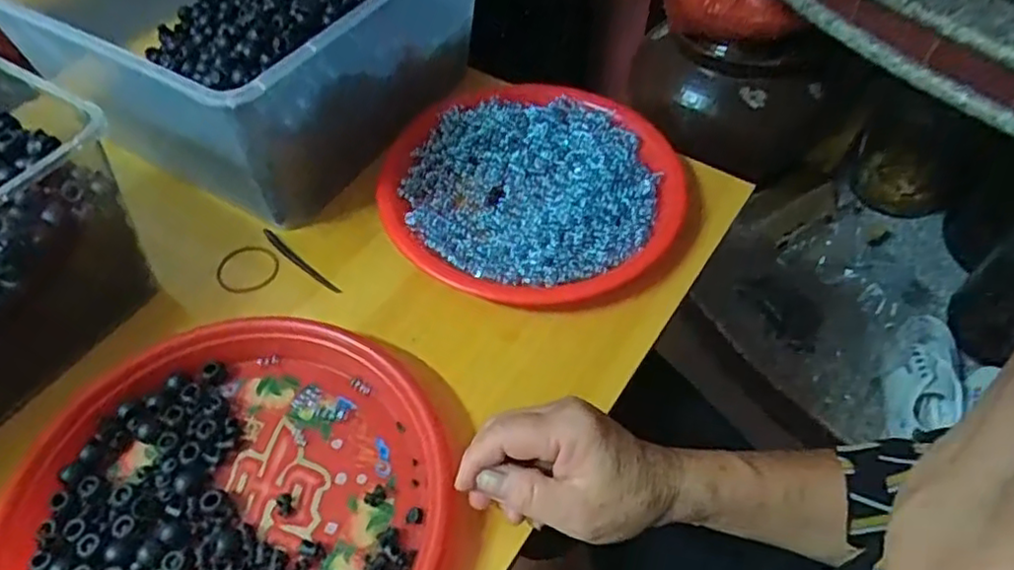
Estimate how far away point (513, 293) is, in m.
0.510
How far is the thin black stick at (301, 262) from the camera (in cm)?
48.8
